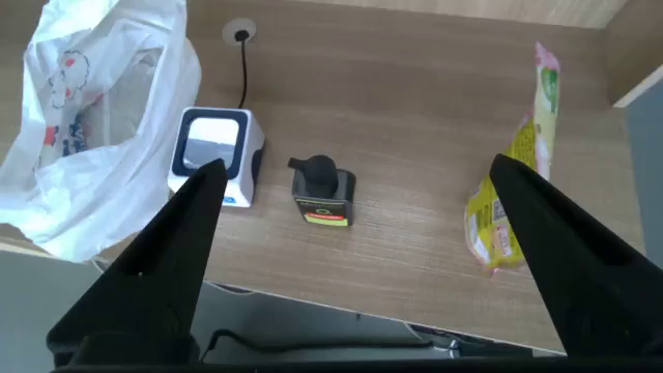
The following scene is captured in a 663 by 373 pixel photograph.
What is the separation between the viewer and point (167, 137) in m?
0.439

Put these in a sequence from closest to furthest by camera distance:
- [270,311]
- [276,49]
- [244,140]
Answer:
1. [244,140]
2. [276,49]
3. [270,311]

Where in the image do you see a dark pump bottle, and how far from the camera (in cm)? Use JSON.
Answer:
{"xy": [323, 192], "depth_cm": 35.0}

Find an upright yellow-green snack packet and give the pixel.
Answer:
(483,224)

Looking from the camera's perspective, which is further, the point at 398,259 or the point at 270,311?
the point at 270,311

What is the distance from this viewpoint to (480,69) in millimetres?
517

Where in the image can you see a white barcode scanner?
(215, 155)

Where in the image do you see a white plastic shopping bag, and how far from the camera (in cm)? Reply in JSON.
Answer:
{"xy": [88, 114], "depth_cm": 51.2}

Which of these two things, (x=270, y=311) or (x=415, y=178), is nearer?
(x=415, y=178)

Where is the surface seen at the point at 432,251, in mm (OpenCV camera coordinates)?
(127, 86, 427)

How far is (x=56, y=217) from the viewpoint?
348 mm

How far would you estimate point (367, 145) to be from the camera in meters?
0.485

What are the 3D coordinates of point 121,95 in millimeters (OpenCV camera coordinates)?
(-326, -135, 520)

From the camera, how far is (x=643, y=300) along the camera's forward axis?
0.220ft

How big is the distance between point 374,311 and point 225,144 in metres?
0.275

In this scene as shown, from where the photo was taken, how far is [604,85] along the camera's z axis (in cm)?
49.4

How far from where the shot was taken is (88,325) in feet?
0.213

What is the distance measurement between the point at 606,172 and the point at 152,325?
0.572m

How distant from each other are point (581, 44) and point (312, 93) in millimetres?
420

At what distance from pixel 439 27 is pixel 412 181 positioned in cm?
26.6

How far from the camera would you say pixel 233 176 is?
41.0cm
